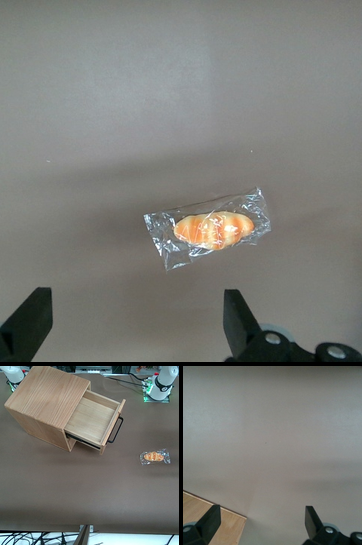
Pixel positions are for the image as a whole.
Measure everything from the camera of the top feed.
Is the fingertip distance to the wrapped bread roll at pixel (211, 228) shorter than 0.4m?
Yes.
